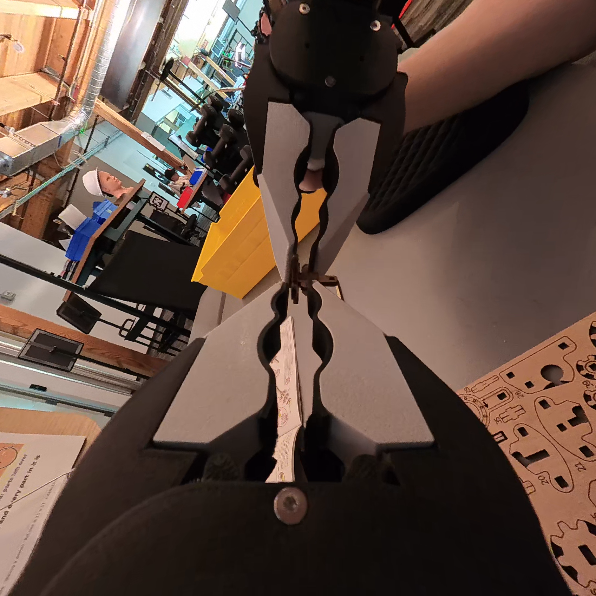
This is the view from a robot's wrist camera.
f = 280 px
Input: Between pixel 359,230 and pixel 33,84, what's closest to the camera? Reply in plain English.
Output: Pixel 359,230 is closer to the camera.
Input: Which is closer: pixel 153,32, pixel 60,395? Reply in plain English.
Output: Pixel 60,395, by the look of it.
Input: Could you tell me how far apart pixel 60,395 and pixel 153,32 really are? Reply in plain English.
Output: About 5.84 meters apart.
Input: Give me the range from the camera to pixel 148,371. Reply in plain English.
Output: Pixel 148,371 sits about 2.85 meters away.
